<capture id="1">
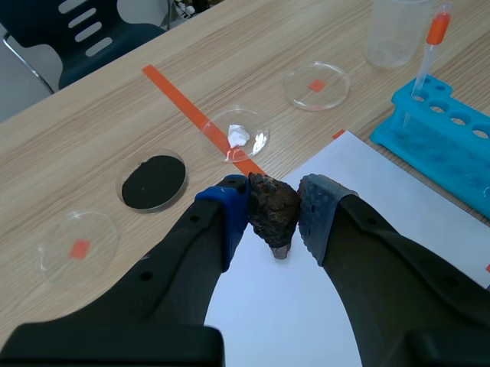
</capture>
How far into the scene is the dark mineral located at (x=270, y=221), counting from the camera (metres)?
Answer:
0.132 metres
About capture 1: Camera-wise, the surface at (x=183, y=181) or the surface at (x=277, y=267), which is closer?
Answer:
the surface at (x=277, y=267)
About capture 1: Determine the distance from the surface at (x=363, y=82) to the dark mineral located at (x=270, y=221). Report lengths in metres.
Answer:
0.361 metres
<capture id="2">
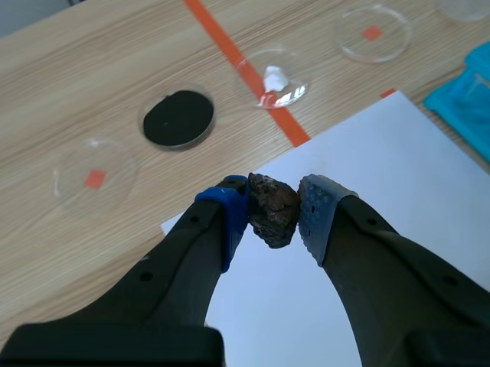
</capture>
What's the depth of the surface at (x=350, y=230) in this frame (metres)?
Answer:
0.102 metres
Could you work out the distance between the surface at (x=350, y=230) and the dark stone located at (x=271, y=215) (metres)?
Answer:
0.037 metres
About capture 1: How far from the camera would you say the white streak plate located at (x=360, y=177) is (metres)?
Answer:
0.337 metres
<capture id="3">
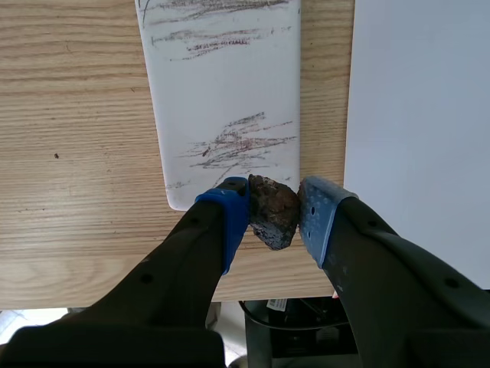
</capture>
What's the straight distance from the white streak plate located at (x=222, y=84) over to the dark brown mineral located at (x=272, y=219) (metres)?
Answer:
0.059 metres
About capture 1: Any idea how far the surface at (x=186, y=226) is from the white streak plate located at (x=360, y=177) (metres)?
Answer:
0.282 metres
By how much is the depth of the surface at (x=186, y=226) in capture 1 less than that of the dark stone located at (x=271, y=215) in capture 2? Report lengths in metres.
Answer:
0.032 metres
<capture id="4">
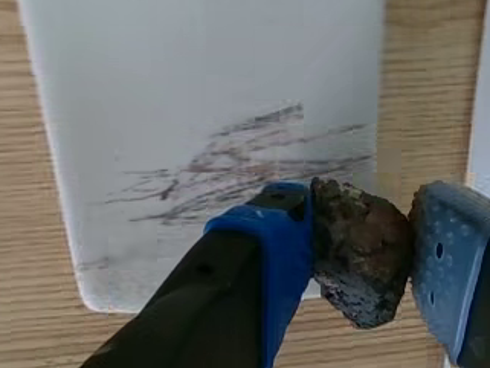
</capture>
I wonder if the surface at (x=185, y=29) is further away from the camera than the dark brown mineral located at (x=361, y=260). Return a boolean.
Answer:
false
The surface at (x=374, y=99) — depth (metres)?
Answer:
0.109 metres
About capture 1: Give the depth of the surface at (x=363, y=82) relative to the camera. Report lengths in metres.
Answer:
0.416 metres
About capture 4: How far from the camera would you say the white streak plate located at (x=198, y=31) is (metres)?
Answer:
0.102 metres
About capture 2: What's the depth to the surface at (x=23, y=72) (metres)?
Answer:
0.397 metres
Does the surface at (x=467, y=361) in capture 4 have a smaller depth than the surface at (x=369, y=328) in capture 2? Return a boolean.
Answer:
false
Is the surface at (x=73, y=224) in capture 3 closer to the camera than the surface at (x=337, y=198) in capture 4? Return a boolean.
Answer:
false
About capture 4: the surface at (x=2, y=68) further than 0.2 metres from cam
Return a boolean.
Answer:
false
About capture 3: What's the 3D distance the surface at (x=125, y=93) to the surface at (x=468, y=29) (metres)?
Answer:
0.146 metres
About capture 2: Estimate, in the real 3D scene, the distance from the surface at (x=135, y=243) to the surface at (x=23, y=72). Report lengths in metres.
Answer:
0.303 metres
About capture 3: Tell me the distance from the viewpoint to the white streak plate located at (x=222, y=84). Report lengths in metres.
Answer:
0.118 metres
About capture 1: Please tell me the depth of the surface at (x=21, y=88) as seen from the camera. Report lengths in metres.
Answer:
1.233 metres
